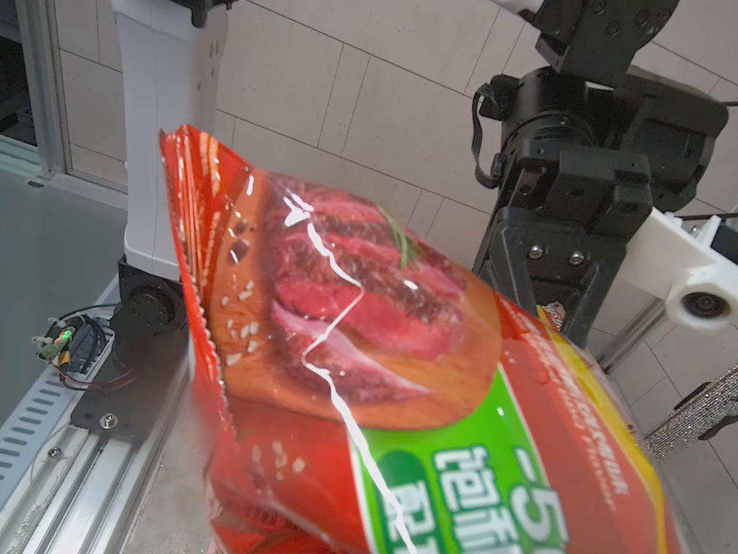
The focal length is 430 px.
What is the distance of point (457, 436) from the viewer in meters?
0.079

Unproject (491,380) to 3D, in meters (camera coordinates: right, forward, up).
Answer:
(0.026, 0.091, -0.021)

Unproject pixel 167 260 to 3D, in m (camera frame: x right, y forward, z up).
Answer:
(-0.185, 0.395, 0.012)

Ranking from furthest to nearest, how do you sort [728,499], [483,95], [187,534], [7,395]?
[728,499], [7,395], [187,534], [483,95]

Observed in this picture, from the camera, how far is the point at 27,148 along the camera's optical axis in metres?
0.721

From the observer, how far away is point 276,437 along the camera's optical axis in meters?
0.078

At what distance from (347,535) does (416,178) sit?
64.4 cm

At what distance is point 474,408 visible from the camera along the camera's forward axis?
84 millimetres

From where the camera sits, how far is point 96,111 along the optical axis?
2.155 feet

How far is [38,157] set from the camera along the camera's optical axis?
2.323 ft

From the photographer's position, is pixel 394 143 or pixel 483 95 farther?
pixel 394 143

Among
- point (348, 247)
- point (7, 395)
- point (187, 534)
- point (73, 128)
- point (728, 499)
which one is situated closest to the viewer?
point (348, 247)

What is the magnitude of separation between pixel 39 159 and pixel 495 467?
83.2 centimetres

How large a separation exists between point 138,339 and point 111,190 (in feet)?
1.155

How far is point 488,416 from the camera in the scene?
0.084 metres

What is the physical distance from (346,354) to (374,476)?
0.98 inches

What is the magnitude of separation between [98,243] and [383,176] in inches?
16.67

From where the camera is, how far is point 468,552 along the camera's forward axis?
0.217 ft

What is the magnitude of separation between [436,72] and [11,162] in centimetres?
65.0

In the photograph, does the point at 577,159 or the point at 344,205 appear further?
the point at 577,159

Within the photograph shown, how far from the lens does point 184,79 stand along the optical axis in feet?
1.074

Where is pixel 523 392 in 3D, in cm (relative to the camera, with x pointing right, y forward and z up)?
(3.3, 9.0, -2.3)

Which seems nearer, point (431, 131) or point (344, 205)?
point (344, 205)
